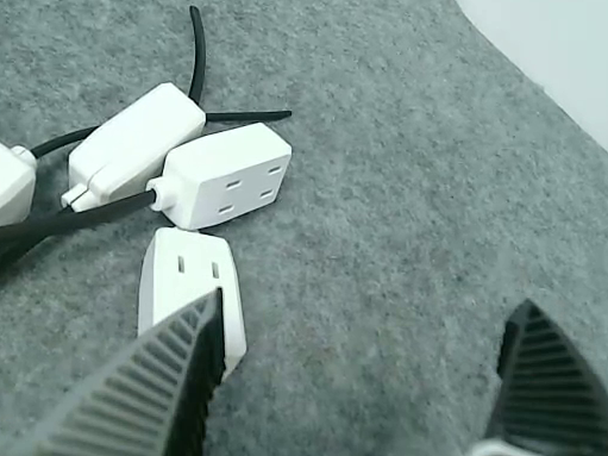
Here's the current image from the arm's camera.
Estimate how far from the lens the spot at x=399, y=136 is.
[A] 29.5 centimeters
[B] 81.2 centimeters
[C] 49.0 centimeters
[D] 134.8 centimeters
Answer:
[A] 29.5 centimeters
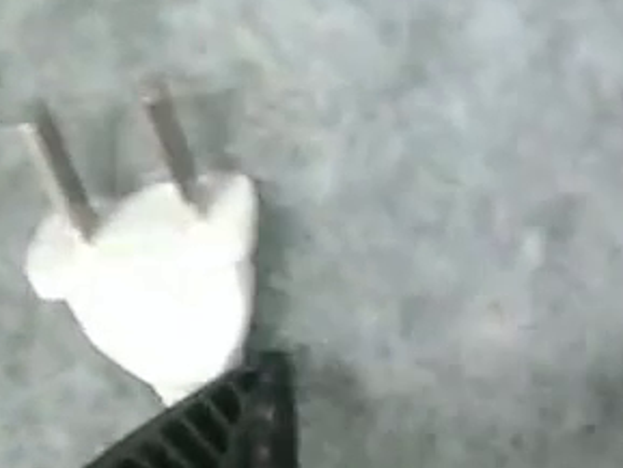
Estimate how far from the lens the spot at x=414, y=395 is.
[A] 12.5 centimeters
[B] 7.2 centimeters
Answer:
[A] 12.5 centimeters
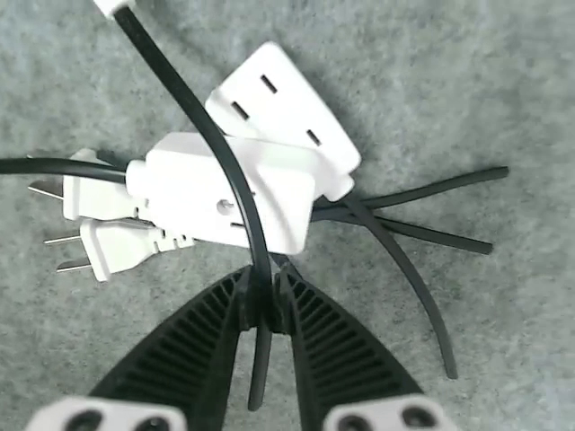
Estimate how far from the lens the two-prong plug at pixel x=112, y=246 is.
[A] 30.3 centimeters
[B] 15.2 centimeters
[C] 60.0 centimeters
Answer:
[B] 15.2 centimeters
